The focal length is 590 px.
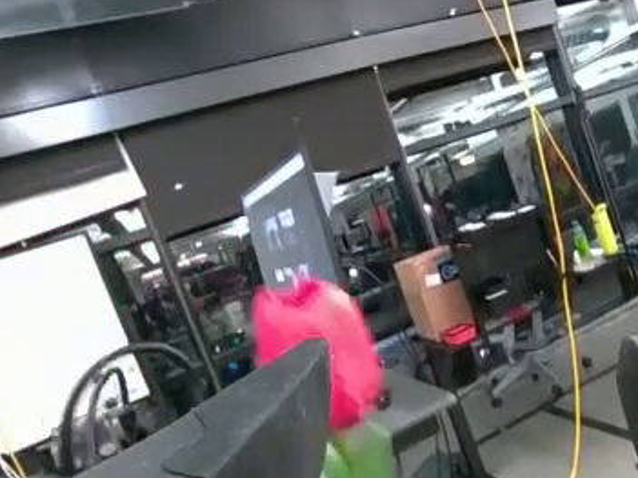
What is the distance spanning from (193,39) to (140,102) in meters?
0.486

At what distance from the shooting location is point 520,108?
168.70 inches

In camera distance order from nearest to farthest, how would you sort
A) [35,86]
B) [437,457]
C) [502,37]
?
[437,457], [35,86], [502,37]

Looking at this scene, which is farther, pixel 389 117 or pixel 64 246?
pixel 389 117

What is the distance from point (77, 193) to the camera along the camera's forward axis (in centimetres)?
349.8

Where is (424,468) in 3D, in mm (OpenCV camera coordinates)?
(556, 1214, 3035)

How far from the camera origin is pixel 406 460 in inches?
125.87

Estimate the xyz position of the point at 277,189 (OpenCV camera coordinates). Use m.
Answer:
(-0.077, -0.098, 1.230)

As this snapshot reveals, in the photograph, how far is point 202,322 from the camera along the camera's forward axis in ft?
12.164

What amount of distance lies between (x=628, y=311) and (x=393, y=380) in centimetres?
356.0

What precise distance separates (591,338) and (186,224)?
9.072 ft

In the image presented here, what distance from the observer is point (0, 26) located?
3249mm

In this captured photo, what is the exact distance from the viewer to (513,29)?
4068 millimetres

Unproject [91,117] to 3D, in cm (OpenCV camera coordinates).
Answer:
(-119.9, -65.5, 349.5)

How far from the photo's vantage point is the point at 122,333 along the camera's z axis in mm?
3153

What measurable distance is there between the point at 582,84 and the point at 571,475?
3.343 meters

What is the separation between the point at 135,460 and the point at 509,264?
2445 mm

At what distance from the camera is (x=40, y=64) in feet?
11.393

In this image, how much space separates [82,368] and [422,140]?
8.194 feet

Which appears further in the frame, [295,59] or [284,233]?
[295,59]

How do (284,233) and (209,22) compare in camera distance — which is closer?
(284,233)

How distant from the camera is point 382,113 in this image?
3857 mm

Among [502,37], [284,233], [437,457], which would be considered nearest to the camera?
[284,233]
